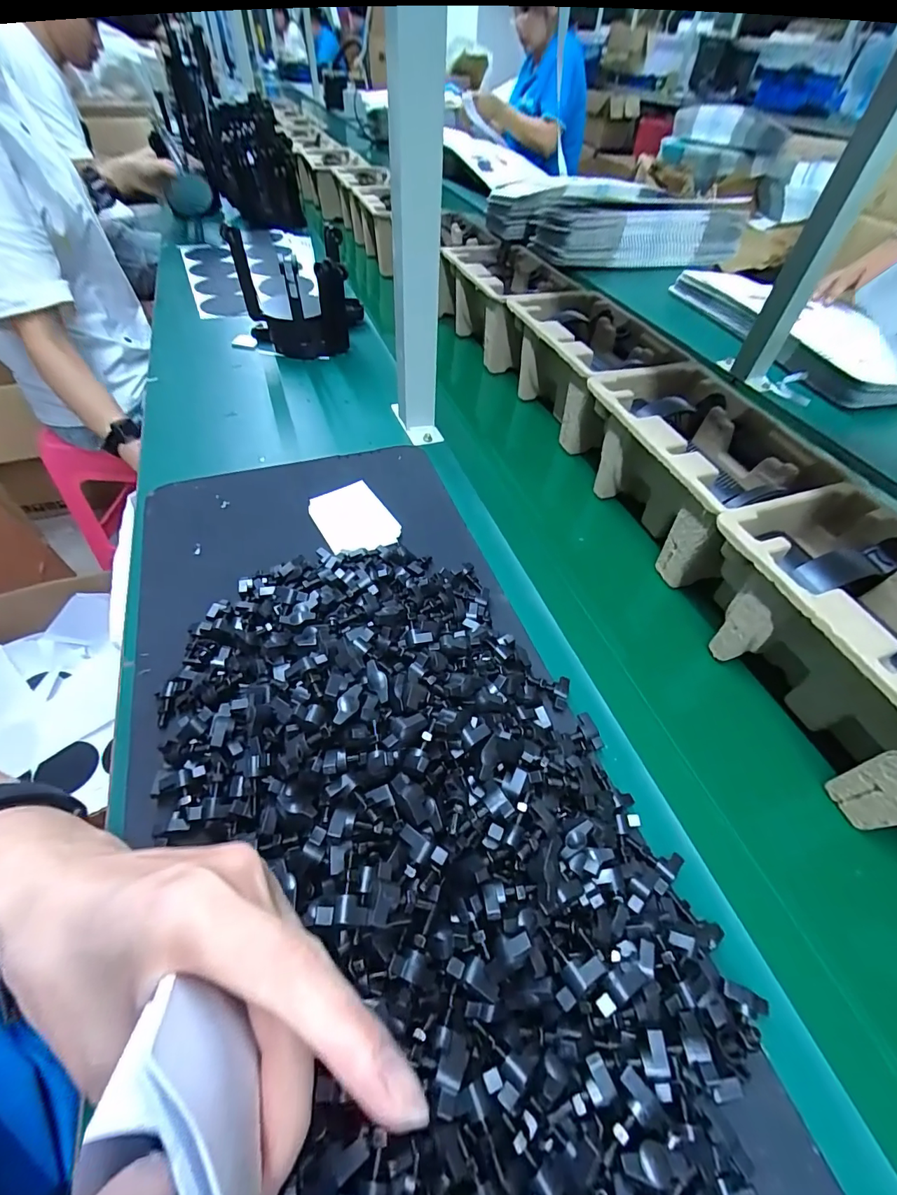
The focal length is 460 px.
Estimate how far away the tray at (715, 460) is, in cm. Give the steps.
Edge pixels: (589, 382), (720, 549)
Actual size ~ 21.8 cm
Size in the image = sqrt((720 - 589)**2 + (549 - 382)**2) = 212 px
Depth = focal length * actual size / size in the image = 460 * 21.8 / 212 = 47.3 cm
